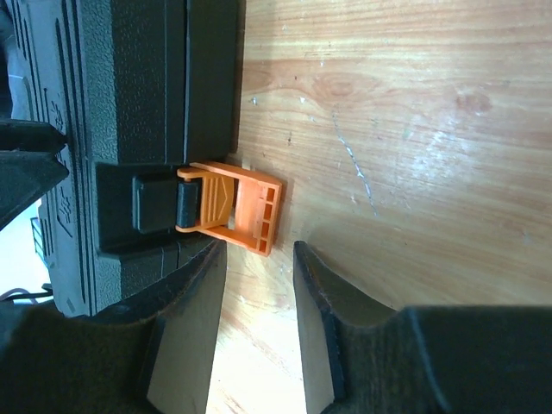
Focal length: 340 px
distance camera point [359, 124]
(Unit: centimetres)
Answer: I'd estimate 12.1 centimetres.
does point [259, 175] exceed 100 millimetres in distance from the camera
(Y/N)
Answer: Y
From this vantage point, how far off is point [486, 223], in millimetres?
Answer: It's about 97 millimetres away.
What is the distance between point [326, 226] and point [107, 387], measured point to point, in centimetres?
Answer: That's roughly 10.3 centimetres.
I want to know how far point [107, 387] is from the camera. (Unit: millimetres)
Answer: 50 millimetres, roughly.
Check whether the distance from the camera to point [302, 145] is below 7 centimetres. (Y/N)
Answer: N
